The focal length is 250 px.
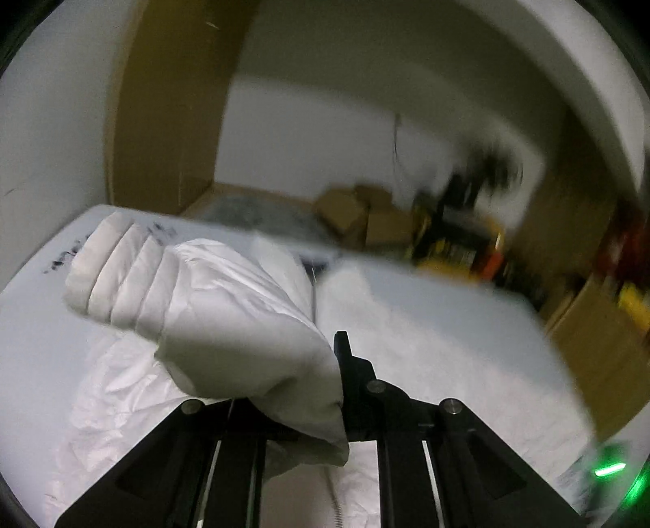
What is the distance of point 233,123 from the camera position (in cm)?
144.3

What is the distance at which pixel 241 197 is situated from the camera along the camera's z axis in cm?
157.3

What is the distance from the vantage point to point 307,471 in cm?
19.7

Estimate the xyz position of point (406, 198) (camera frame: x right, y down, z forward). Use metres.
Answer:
(0.635, -0.575, 1.797)

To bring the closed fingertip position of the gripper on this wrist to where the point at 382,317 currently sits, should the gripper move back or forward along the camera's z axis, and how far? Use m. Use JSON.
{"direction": "forward", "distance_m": 0.275}

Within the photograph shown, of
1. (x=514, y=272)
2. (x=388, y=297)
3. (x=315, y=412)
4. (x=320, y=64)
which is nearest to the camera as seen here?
(x=315, y=412)

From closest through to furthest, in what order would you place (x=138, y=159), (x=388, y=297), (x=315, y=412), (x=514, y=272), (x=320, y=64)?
1. (x=315, y=412)
2. (x=388, y=297)
3. (x=138, y=159)
4. (x=320, y=64)
5. (x=514, y=272)

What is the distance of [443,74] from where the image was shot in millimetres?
1198

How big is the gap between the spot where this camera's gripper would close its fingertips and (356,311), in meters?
0.277

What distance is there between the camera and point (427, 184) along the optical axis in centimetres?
172.4

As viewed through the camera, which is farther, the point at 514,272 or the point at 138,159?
the point at 514,272

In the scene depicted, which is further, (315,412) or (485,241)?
(485,241)

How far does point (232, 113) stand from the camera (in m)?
1.397

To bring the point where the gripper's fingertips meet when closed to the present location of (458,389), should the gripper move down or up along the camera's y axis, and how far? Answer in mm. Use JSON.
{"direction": "down", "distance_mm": 146}

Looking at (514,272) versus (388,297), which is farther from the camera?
(514,272)

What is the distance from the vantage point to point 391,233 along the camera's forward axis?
1.372 meters

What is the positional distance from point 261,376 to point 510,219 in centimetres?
260.7

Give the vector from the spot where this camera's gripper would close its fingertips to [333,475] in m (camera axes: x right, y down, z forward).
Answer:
(0.010, 0.178, 0.066)

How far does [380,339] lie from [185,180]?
45.97 inches

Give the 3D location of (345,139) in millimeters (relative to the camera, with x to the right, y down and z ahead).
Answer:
(144, -930, 1545)

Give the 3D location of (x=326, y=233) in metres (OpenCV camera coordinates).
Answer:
(0.012, -0.231, 1.456)

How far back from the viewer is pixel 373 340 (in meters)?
0.363

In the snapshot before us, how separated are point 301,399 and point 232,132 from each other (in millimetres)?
1873

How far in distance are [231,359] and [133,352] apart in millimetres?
279

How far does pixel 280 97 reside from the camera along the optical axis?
1.361 meters

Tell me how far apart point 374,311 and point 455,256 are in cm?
142.1

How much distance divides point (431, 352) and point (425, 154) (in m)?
1.685
